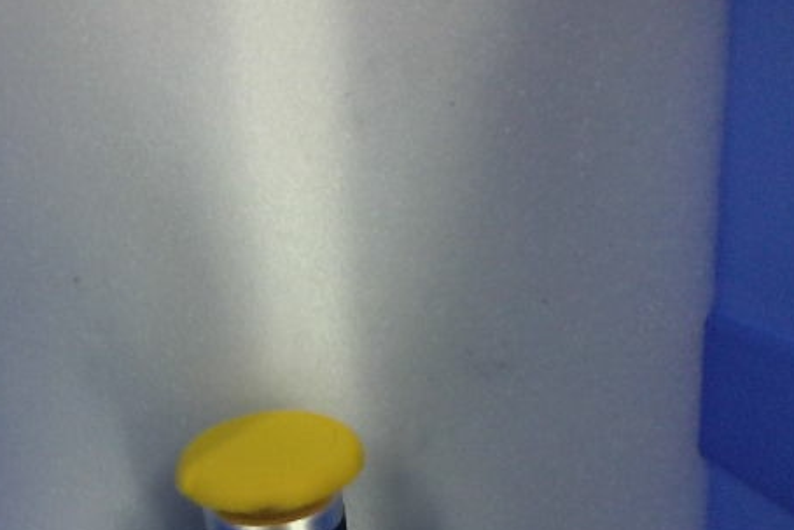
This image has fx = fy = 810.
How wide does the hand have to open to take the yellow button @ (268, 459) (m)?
Best guess: 0.039 metres.
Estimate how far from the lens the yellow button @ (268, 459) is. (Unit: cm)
16.6 centimetres.
